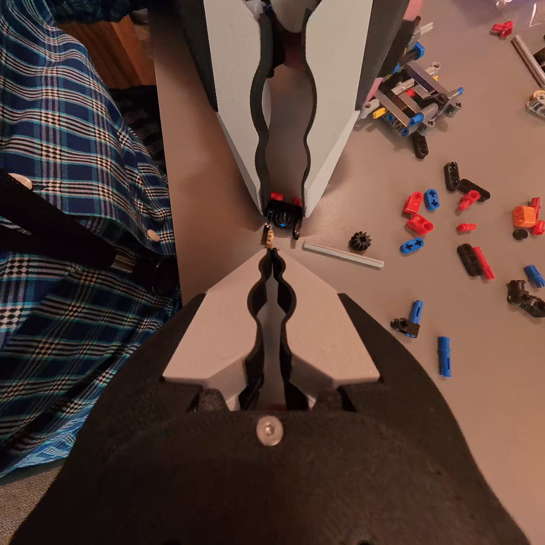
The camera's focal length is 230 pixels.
1. How much distance separates the camera from the spot at (246, 383)?
(a) 11.0 cm
(b) 7.5 cm
b
2. What is the Euclidean distance between the spot at (109, 175) and the spot at (338, 32)?
(a) 2.2 cm
(b) 7.3 cm
(c) 13.3 cm
(d) 4.0 cm
c
3. Is the spot at (338, 32) or is the spot at (62, 188) the farther one from the camera?
(a) the spot at (338, 32)
(b) the spot at (62, 188)
b
4. Checking: how far is the spot at (109, 175) from my camera right now?
(a) 25.6 cm
(b) 13.1 cm
b
5. i need the depth for the spot at (262, 54)
(a) 10.3 cm
(b) 16.7 cm
(c) 44.5 cm
(d) 27.3 cm
a
6. how far apart the spot at (151, 523) and the spot at (246, 383)
(a) 3.9 cm
(b) 8.0 cm
a
7. For this image, is the camera closer to the spot at (538, 468) or not, when compared with the spot at (151, 523)?
(a) Yes
(b) No
b
8. Estimate the true distance between the spot at (538, 468) and the spot at (62, 188).
(a) 53.6 cm
(b) 94.8 cm
(c) 167.7 cm
(d) 30.3 cm
d
